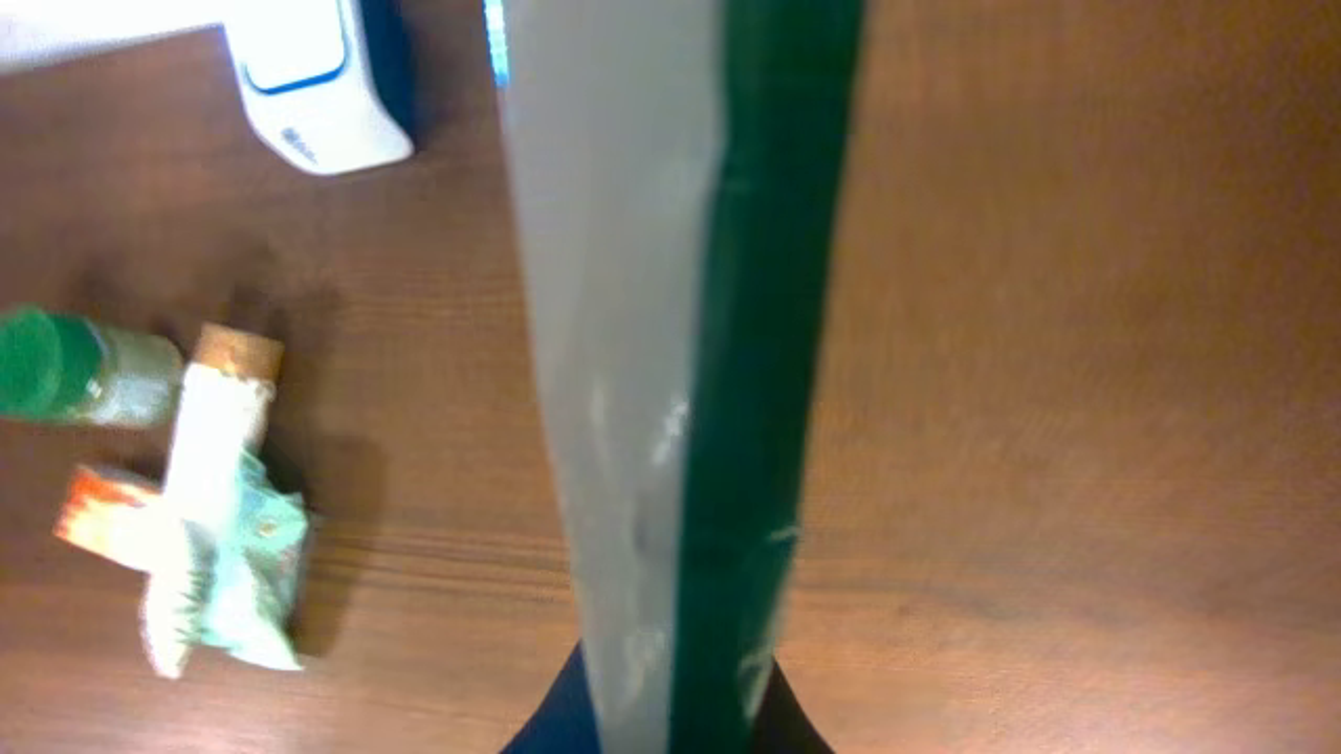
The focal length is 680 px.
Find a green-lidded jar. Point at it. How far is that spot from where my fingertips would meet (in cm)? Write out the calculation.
Where the fingertips would meet: at (662, 624), depth ~ 9.5 cm
Green-lidded jar: at (91, 373), depth ~ 41.5 cm
Ahead = object depth - fingertip depth = 41.5 - 9.5 = 32.0 cm
Right of the fingertips ~ -35.3 cm
Down from the fingertips ~ -3.5 cm
Total distance = sqrt(ahead**2 + right**2 + down**2) = sqrt(32.0**2 + (-35.3)**2 + (-3.5)**2) = 47.8 cm
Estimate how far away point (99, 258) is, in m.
0.523
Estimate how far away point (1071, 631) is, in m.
0.324
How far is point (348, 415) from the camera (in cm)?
44.3
